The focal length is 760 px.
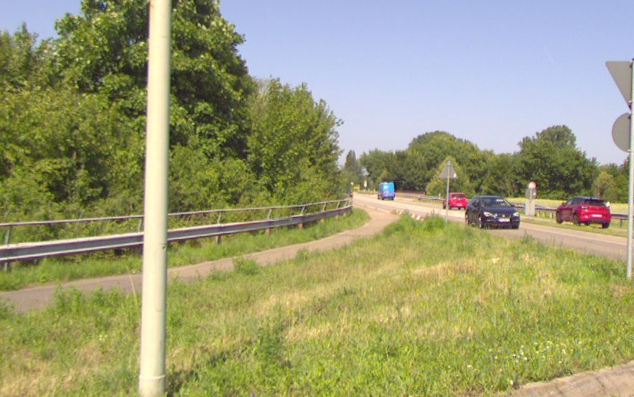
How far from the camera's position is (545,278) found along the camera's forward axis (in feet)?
37.7

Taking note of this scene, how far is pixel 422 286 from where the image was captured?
1141cm

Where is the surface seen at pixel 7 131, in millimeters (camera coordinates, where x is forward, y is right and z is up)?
(18856, -7547, 1589)

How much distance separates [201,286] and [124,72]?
2160 cm

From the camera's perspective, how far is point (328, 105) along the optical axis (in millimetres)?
42997

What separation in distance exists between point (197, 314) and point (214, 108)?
1933 cm

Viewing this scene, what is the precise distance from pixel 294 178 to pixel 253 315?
24.4 metres

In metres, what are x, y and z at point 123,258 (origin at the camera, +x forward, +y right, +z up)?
(17.10, -4.30, -1.28)

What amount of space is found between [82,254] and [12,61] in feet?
27.6

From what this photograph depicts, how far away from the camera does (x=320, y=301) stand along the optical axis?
34.1 feet

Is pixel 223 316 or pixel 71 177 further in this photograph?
pixel 71 177

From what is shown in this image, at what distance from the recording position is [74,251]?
621 inches

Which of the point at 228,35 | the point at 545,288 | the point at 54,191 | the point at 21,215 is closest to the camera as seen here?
the point at 545,288

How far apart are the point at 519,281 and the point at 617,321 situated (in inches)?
128

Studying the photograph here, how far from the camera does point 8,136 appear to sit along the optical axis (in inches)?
735

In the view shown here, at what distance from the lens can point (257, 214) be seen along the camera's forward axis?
27.2 m

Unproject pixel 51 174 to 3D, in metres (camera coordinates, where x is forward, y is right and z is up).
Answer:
(19.17, -6.60, 0.58)

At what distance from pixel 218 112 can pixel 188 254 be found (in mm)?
12137

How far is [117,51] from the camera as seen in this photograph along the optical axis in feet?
95.0

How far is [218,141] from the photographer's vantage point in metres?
28.9

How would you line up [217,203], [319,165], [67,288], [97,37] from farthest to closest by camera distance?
[319,165], [97,37], [217,203], [67,288]

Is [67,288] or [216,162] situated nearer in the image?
[67,288]
